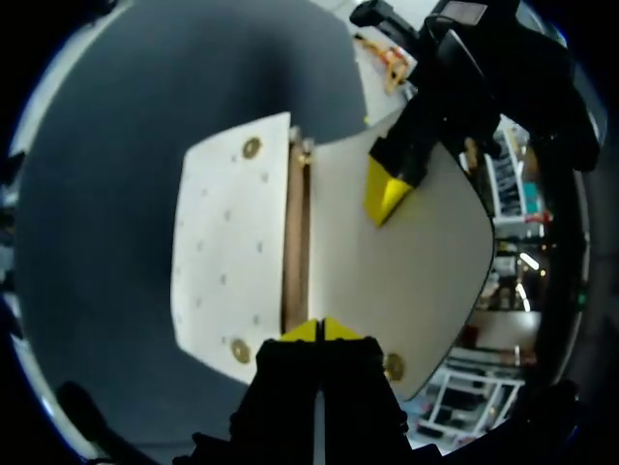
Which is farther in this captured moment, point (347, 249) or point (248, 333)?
point (347, 249)

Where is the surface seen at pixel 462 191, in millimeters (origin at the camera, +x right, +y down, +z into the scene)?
(71, -25, 82)

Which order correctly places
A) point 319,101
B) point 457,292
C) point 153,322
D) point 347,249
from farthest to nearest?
point 319,101 → point 153,322 → point 347,249 → point 457,292

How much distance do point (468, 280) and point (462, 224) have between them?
0.027m

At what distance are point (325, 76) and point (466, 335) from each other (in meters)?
4.331

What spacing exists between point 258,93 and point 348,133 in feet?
0.701

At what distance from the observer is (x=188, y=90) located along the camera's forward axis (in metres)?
0.189

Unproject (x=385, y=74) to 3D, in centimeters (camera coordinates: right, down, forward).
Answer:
(100.7, -253.9, 225.1)

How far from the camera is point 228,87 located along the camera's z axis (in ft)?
0.753

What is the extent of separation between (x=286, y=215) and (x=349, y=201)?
48 millimetres

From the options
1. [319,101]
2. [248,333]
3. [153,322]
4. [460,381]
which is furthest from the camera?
[460,381]

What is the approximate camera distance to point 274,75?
0.281 metres

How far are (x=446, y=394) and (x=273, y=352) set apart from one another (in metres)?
3.679

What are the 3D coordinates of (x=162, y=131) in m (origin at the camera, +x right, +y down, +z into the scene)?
(-0.198, -0.138, 0.175)

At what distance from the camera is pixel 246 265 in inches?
5.00

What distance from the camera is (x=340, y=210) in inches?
5.94

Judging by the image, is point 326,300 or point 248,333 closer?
point 248,333

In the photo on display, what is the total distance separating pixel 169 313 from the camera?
184mm

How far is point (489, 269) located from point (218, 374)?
1.005 ft

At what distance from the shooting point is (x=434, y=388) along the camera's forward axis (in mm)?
2355

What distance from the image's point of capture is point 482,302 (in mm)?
2890

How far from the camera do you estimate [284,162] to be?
129 mm

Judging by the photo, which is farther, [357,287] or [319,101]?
[319,101]
